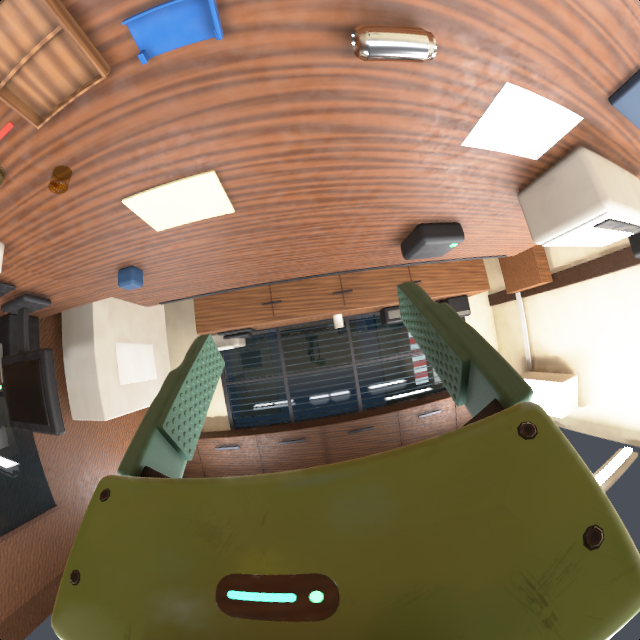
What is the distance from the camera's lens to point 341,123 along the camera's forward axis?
0.483 m

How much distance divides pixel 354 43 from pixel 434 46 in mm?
125

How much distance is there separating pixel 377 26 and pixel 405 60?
0.073 meters

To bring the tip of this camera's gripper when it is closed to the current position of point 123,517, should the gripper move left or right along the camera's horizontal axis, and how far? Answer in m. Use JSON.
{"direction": "left", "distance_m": 0.035}

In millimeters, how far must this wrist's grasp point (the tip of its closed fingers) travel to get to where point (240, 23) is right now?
448

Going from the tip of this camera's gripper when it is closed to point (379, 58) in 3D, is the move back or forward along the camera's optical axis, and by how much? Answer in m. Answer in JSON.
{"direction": "forward", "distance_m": 0.120}

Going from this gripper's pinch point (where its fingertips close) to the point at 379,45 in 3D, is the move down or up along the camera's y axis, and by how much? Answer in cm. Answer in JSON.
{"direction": "up", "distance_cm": 39.5}

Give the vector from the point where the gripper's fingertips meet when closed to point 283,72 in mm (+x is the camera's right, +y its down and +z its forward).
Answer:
(-54, -428, 181)

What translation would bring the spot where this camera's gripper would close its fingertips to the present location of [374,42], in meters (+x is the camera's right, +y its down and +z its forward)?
(0.085, -0.396, 0.090)

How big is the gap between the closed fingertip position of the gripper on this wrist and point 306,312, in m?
3.050

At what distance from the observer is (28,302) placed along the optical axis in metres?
0.826

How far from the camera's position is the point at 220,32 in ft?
0.680

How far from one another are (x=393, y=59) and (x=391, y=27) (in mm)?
57

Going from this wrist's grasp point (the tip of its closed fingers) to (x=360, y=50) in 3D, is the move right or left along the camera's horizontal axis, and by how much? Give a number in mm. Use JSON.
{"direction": "right", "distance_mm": 67}

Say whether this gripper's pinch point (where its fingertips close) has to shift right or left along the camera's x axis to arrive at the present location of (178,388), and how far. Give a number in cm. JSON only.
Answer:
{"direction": "left", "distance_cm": 5.2}

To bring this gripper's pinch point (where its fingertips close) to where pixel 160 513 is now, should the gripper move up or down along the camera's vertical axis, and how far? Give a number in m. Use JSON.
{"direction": "down", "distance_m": 0.036}

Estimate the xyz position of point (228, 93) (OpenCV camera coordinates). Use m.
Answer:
(-0.164, -0.406, 0.349)

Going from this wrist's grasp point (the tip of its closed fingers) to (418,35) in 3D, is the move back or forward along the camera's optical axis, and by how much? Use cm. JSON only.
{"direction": "forward", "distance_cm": 7.5}

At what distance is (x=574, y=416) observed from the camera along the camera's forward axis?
227.2 cm

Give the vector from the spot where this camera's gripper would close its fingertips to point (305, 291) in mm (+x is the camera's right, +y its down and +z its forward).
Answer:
(-164, -342, 3071)
